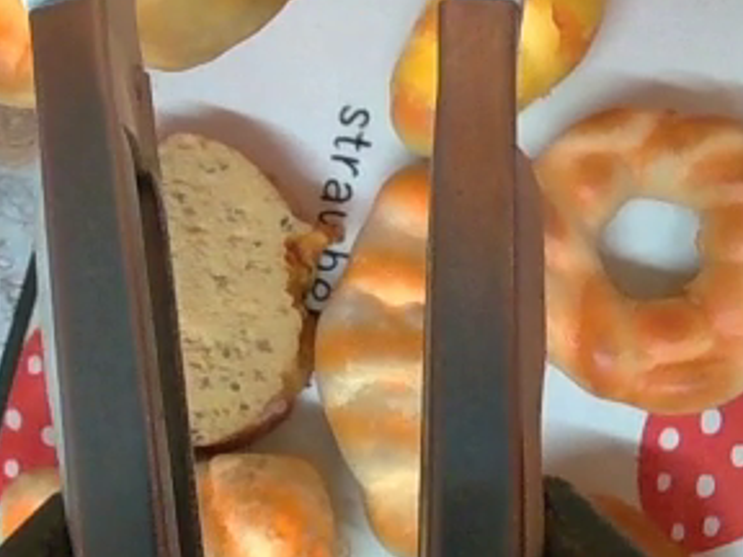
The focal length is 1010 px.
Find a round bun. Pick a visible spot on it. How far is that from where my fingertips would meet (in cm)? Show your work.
Where the fingertips would meet: pixel (306, 531), depth ≈ 9.6 cm
Round bun: pixel (661, 354), depth ≈ 32.5 cm
Ahead = object depth - fingertip depth = 32.5 - 9.6 = 22.9 cm
Right of the fingertips ≈ 12.0 cm
Down from the fingertips ≈ 2.0 cm
Total distance = √(ahead² + right² + down²) = √(22.9² + 12.0² + 2.0²) = 25.9 cm
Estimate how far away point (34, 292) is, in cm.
36.8
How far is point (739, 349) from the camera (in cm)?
32.0
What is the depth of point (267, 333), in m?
0.346
